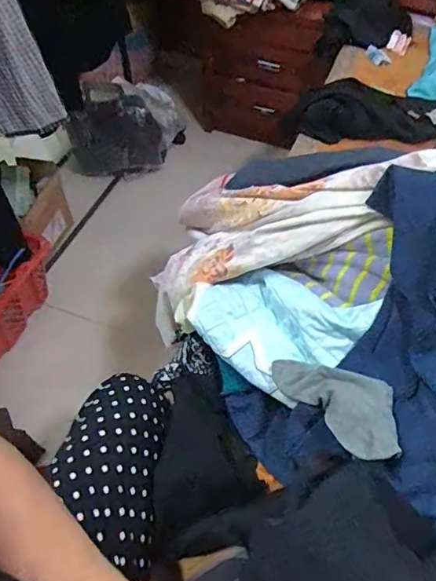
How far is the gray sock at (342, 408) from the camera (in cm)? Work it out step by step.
Edges: (280, 360), (392, 458)
True size ≈ 19.3 cm
Size in pixels = √((392 − 280)² + (458 − 360)²) = 149 px
Focal length ≈ 490 px
Distance from the camera = focal length × true size / size in pixels = 490 × 19.3 / 149 = 63.5 cm
